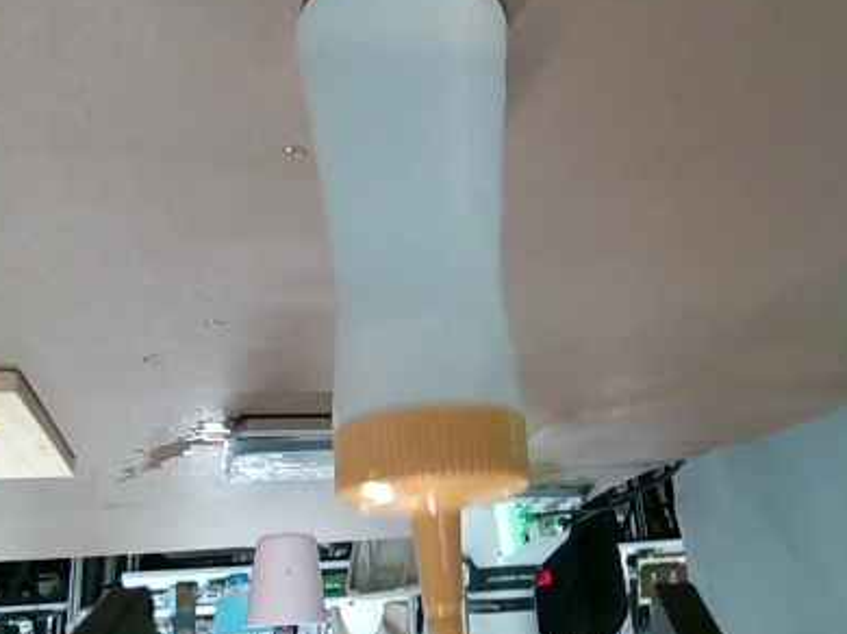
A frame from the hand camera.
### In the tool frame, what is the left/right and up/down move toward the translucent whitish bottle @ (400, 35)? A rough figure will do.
0.01 m left and 0.12 m up

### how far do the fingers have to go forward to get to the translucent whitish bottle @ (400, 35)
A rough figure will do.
0.10 m

